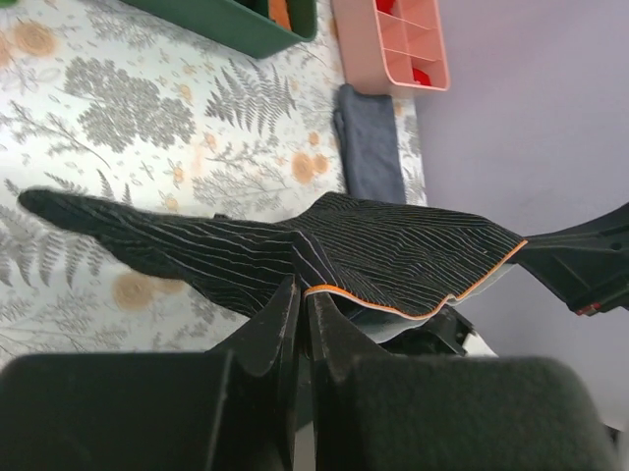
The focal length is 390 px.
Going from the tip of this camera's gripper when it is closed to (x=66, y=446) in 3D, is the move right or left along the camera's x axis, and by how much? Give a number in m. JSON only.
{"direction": "left", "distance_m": 0.017}

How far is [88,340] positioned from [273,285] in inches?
9.97

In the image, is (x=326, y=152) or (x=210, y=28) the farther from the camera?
(x=326, y=152)

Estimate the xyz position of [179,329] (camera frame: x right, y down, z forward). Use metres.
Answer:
(-0.136, 0.096, 0.410)

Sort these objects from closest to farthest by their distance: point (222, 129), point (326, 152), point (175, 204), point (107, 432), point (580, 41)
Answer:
point (107, 432)
point (175, 204)
point (222, 129)
point (326, 152)
point (580, 41)

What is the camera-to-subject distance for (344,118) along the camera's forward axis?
0.609m

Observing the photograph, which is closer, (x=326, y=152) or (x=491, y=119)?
(x=326, y=152)

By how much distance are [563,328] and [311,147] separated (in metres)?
0.596

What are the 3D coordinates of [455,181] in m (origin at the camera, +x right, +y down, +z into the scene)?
(0.320, -0.125, 0.827)

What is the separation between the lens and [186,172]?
427 mm

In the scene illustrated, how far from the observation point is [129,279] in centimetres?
37.5

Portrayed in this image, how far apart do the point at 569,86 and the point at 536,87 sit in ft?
0.173

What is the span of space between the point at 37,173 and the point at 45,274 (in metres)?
0.087

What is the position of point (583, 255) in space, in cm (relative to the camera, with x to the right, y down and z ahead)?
(23.6, 1.4, 32.5)

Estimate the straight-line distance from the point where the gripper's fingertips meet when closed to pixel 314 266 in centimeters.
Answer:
2.4

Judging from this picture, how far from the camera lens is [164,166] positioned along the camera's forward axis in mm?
409

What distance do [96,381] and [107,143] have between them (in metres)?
0.392

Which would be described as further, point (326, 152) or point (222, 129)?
point (326, 152)

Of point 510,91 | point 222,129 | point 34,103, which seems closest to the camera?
point 34,103

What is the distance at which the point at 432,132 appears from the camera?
84.5 centimetres

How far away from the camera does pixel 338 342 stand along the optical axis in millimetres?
83

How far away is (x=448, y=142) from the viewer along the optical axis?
32.47 inches

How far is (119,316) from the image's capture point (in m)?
0.367

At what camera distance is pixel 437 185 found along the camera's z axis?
2.805 ft

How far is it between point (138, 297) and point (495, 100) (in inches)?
28.92

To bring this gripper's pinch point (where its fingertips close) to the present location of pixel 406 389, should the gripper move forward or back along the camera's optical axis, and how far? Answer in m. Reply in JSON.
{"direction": "back", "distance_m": 0.118}

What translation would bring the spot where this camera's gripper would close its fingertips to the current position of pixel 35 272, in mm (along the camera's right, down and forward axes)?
(-227, 10, 171)
